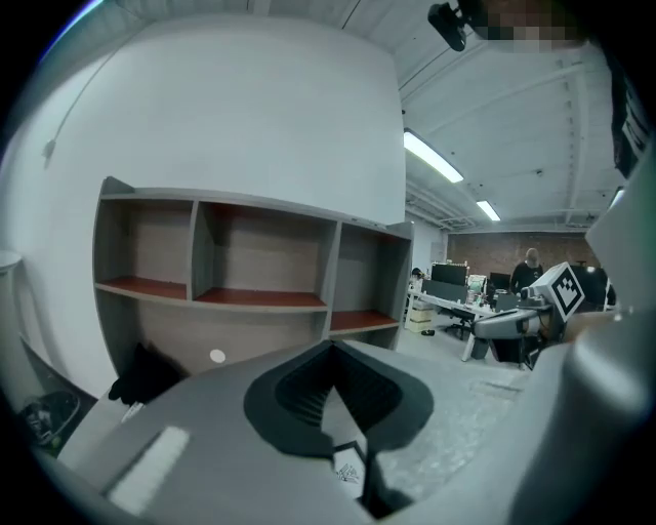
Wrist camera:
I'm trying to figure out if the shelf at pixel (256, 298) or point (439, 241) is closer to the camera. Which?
shelf at pixel (256, 298)
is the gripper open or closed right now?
it looks closed or nearly closed, with the dark jaws close together at the front.
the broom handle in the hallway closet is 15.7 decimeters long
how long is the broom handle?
it's 15.7 decimeters long.
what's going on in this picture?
a wide fisheye view from a gripper camera shows a grey surface and a shelf unit against a white wall, with an office area and people in the background.
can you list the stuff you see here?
shelf unit, gripper, desks, monitors, ceiling lights, people, black-and-white marker
